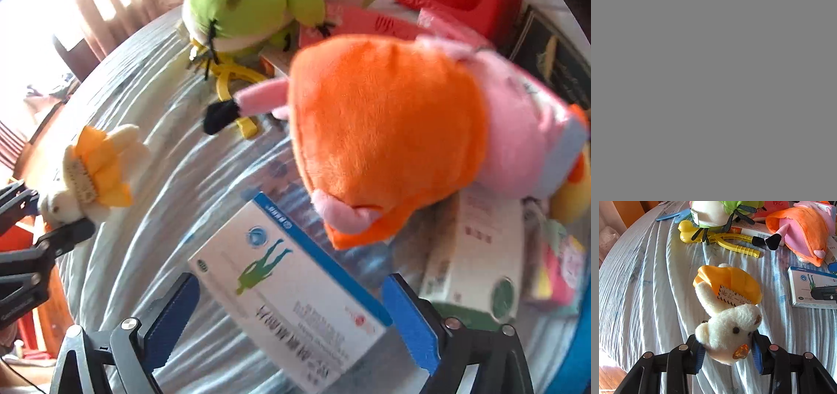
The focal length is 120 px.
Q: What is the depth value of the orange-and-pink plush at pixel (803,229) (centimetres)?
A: 13.3 centimeters
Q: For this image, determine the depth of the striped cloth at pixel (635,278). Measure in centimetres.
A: 23.9 centimeters
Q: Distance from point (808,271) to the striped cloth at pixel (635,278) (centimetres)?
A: 36.9 centimeters
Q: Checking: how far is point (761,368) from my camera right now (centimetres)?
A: 6.4 centimeters
